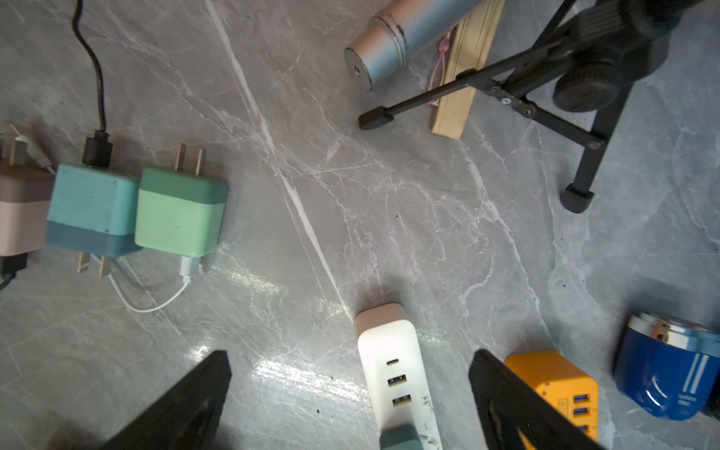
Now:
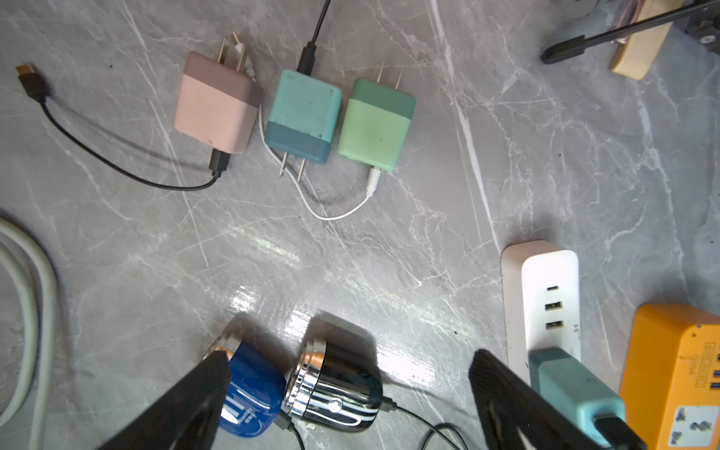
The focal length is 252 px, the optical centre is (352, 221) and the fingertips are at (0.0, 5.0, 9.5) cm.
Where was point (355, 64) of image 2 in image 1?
[166, 144]
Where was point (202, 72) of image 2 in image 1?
out of view
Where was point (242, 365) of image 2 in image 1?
out of view
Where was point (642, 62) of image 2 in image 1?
[456, 122]
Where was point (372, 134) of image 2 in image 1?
[167, 223]
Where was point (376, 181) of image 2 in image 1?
[187, 268]
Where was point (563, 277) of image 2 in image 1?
[402, 349]
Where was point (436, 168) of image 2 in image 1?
[270, 241]
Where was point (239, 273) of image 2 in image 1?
[60, 377]
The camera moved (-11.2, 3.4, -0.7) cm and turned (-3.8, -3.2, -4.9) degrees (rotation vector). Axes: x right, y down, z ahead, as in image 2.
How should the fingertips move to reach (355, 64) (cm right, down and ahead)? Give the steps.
In image 1: (166, 144)
Lens distortion: small
Without the rotation = (166, 144) rotated by (3.8, 3.2, 4.9) degrees = (190, 114)
Disparity in x = 190 - 355 = -165 px
Pixels from centre = 190 - 352 = -162 px
Depth = (focal length * move right - pixels from centre * move ahead) / disparity = (252 * (-11.2) - (-162) * (-0.7)) / (-165) = (-2822.4 - 113.4) / (-165) = -2935.8 / (-165) = 17.8 cm
Right of the camera ≈ 0.2 cm
Down from the camera ≈ -10.3 cm
Offset = (right, down, depth) - fingertips = (0.2, -10.3, 17.8) - (0.0, 5.0, 9.5) = (0.2, -15.3, 8.3) cm
If I closed now, would that point be between the fingertips? no
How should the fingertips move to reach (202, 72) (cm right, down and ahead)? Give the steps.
In image 1: out of view, so can't triangulate
Depth by eye ≈ 15.1 cm
Right of the camera ≈ -9.0 cm
Down from the camera ≈ -8.3 cm
Offset = (right, down, depth) - fingertips = (-9.0, -8.3, 15.1) - (0.0, 5.0, 9.5) = (-9.0, -13.3, 5.6) cm
If I closed now, would that point be between the fingertips? no
